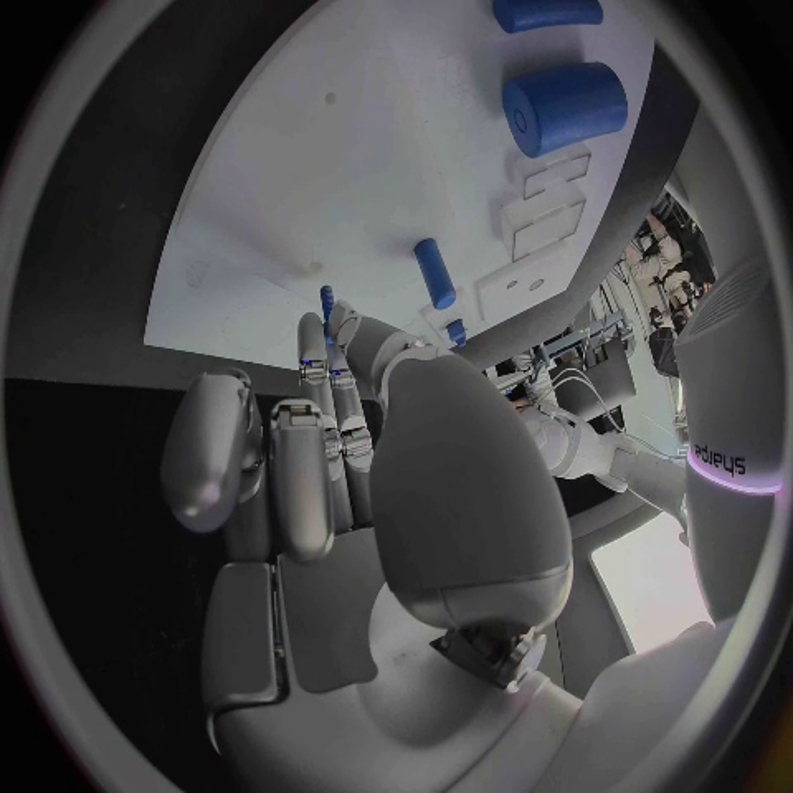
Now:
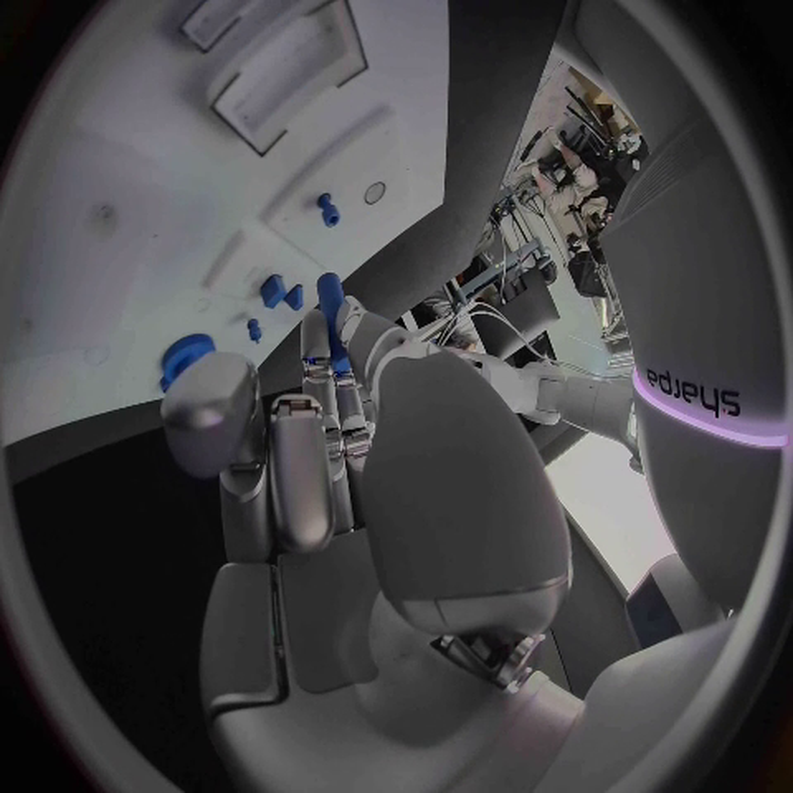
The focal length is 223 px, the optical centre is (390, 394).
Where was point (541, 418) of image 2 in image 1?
[612, 484]
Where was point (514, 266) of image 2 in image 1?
[597, 334]
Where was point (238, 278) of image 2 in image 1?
[439, 313]
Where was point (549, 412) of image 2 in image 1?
[619, 479]
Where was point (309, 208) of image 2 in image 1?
[502, 285]
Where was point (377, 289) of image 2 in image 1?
[497, 341]
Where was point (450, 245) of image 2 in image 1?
[557, 316]
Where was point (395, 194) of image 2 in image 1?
[543, 283]
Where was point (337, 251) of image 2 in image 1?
[496, 312]
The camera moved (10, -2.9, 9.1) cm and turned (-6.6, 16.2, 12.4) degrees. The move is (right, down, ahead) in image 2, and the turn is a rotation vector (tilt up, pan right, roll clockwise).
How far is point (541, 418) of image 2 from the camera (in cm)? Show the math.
In image 1: (612, 484)
Lens distortion: too large to triangulate
Depth ≈ 40.6 cm
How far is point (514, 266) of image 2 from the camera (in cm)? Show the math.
In image 1: (597, 334)
Lens distortion: too large to triangulate
Depth ≈ 126.9 cm
